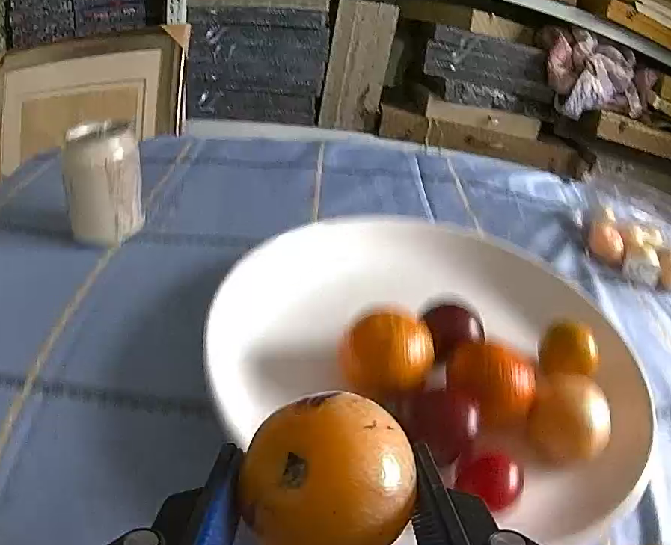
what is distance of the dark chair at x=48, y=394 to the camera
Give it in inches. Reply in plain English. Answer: I can't answer that: there isn't a dark chair in the photo.
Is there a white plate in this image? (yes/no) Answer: yes
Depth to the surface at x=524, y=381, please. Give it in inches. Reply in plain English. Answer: Maybe 8.2 inches.
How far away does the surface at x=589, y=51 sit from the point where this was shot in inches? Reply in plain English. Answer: Close to 43.2 inches.
